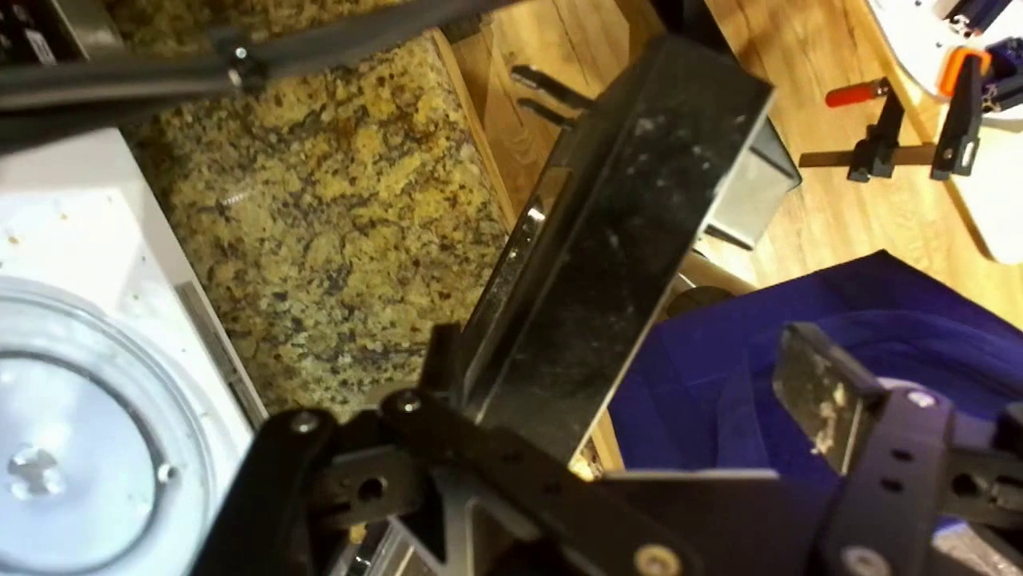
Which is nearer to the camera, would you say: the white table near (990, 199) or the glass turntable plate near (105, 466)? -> the glass turntable plate
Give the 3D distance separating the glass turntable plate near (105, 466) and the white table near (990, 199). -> roughly 75.6cm
